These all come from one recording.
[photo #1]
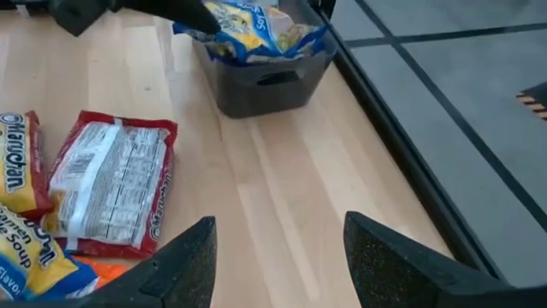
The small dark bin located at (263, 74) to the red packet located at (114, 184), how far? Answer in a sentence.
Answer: A string stretched from the small dark bin located at (263, 74) to the red packet located at (114, 184) would measure 18.4 cm.
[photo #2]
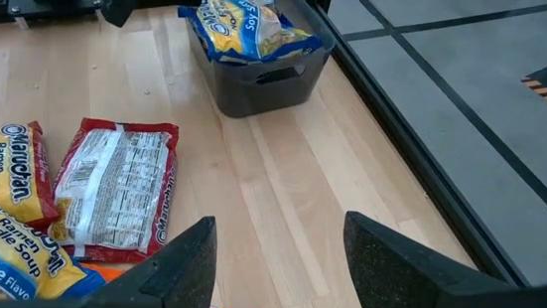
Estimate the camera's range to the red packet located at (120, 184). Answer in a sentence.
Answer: Looking through the camera, the red packet located at (120, 184) is about 29.6 cm away.
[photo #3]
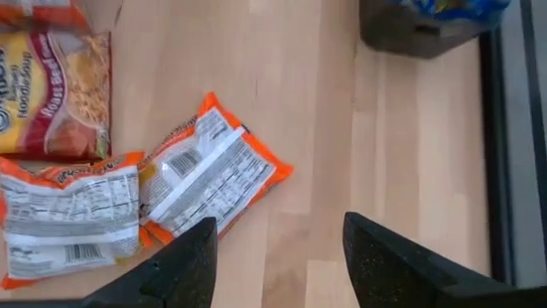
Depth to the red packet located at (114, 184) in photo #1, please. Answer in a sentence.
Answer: In camera coordinates, the red packet located at (114, 184) in photo #1 has a depth of 29.0 cm.
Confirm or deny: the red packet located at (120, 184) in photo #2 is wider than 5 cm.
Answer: yes
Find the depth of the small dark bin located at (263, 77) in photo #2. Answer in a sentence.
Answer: The small dark bin located at (263, 77) in photo #2 has a depth from the camera of 34.2 cm.
